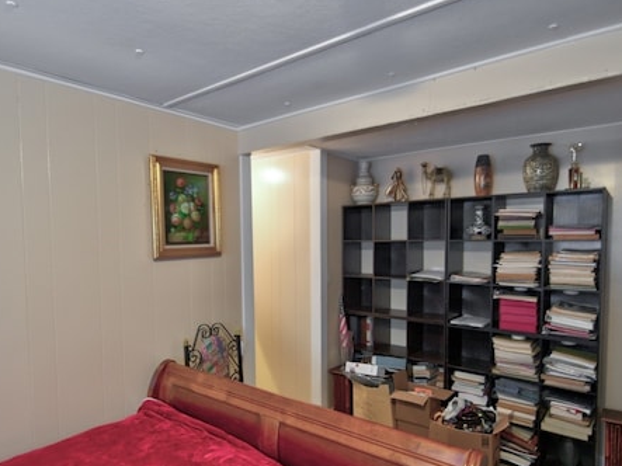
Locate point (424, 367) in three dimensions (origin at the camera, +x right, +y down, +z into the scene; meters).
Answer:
(0.96, 1.13, 3.17)

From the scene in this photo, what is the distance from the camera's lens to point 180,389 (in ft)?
6.92

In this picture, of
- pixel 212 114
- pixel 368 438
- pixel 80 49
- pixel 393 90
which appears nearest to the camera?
pixel 368 438

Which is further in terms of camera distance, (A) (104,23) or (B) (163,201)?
(B) (163,201)

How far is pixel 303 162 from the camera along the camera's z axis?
345cm

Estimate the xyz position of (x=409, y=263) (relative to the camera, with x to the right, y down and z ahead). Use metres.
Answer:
(0.85, 0.27, 3.32)

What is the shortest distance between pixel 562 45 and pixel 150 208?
2.19m

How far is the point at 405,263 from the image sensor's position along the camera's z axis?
11.5ft

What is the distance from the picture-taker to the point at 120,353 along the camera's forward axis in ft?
7.16

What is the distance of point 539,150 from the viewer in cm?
273

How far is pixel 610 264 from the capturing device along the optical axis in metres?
2.64

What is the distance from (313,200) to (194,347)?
155 cm

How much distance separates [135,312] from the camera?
7.41 ft

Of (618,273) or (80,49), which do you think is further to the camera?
(618,273)

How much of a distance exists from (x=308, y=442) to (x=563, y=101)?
7.54 ft

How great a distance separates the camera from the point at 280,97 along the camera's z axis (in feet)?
7.49

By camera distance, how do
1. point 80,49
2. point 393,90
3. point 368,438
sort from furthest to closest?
point 393,90 > point 80,49 > point 368,438

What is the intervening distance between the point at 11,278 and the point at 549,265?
316 cm

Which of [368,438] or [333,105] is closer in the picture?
[368,438]

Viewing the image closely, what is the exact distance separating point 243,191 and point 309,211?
0.72 meters

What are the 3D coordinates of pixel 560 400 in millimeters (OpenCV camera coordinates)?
(1734, 1165, 2552)

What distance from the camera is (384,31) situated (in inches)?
61.2

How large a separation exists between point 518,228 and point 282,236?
76.8 inches
